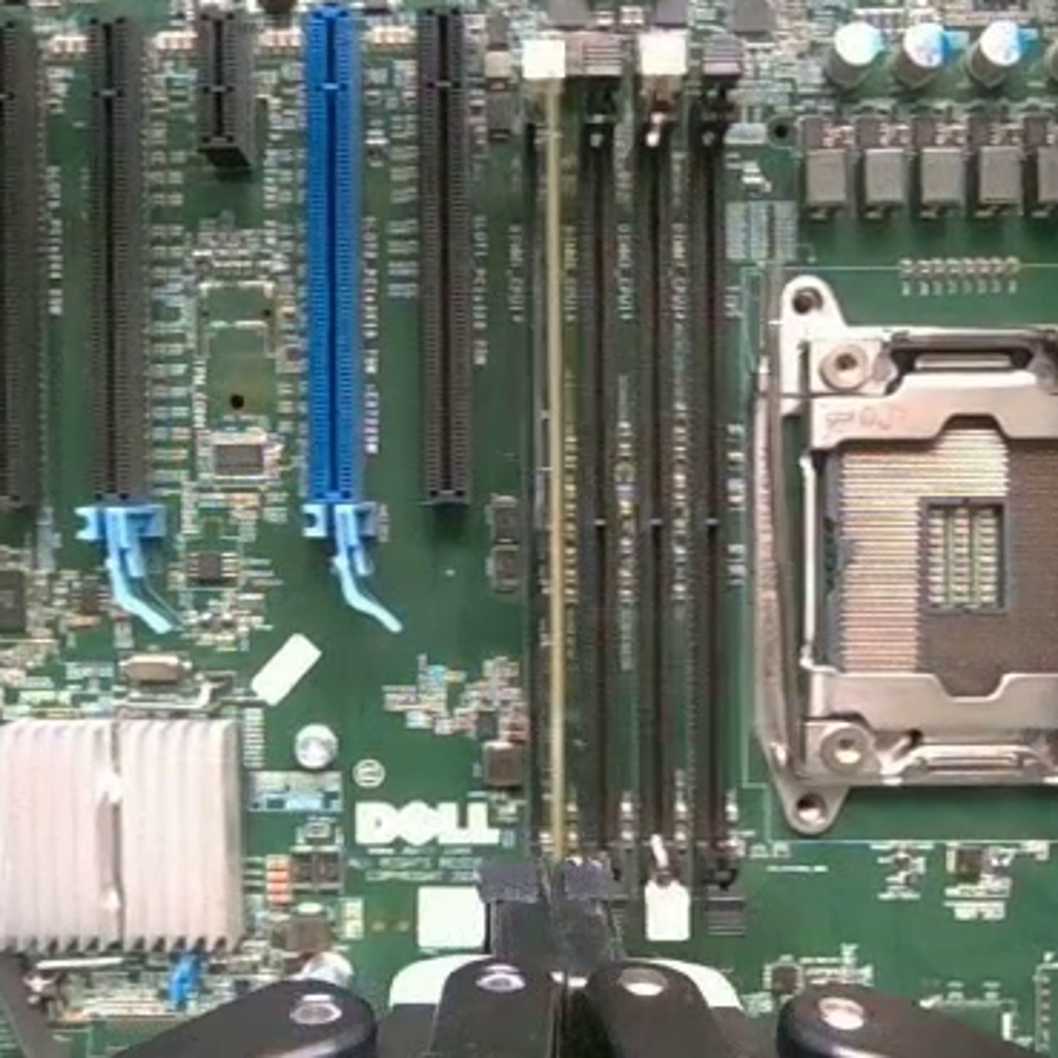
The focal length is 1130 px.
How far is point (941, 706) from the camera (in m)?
0.205
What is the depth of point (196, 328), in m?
0.214
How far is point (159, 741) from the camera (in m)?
0.205
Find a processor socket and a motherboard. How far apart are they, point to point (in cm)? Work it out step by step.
Processor socket: pixel (967, 511), depth ≈ 20.7 cm
Motherboard: pixel (411, 606), depth ≈ 21.4 cm
Gap in the image plane ≈ 10.4 cm
Depth gap = 21.4 - 20.7 = 0.7 cm
Total distance = sqrt(gap in the image plane^2 + depth gap^2) = sqrt(10.4^2 + 0.7^2) = 10.4 cm
